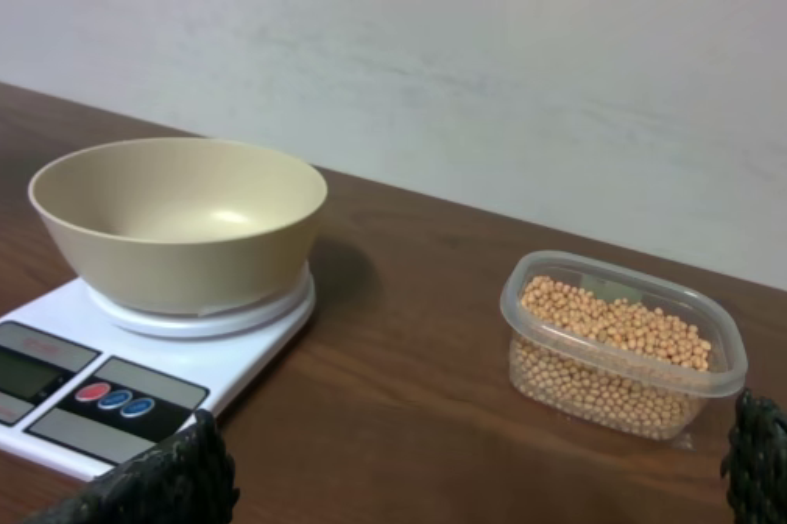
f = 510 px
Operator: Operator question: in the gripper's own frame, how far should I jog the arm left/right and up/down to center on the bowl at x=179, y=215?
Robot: 0.225m to the left / 0.047m down
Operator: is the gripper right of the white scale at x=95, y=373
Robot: yes
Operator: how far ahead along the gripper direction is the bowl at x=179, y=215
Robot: 0.301m
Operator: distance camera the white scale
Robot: 0.284m
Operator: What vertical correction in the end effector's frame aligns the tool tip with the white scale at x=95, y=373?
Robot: 0.096m down
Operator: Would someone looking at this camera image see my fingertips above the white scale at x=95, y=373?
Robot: no
